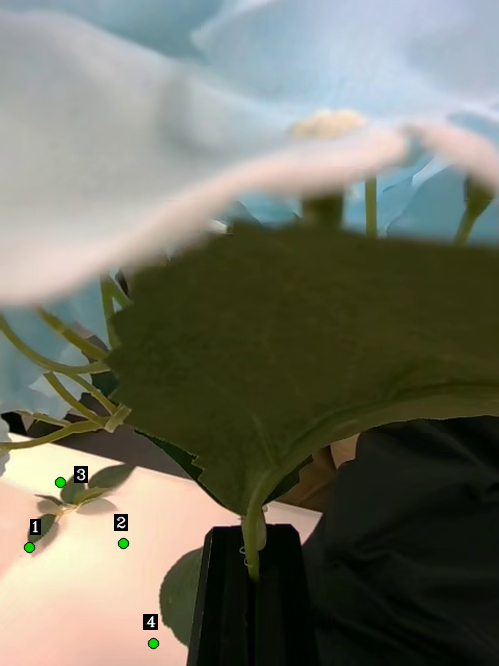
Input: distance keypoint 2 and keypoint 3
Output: 17.0 cm
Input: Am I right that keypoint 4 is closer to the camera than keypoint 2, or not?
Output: Yes
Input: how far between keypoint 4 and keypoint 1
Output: 22.0 cm
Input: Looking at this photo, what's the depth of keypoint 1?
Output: 50.0 cm
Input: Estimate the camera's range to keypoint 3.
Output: 59.2 cm
